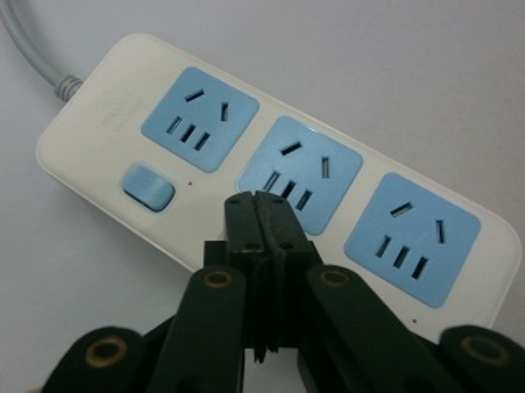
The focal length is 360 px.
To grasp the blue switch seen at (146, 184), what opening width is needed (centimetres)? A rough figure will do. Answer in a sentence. The blue switch seen at (146, 184) has a width of 1cm.
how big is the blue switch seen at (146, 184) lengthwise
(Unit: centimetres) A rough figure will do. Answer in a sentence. The true length of the blue switch seen at (146, 184), not its pixel size, is 2cm.
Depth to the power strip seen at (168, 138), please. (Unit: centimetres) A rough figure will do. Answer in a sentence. The range from the camera to the power strip seen at (168, 138) is 13cm.
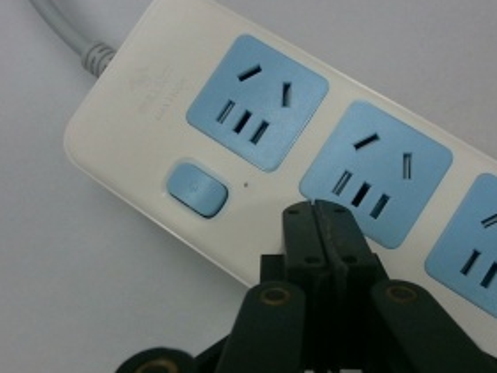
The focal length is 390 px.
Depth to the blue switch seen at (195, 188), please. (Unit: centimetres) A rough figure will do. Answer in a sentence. The range from the camera to the blue switch seen at (195, 188) is 12cm.
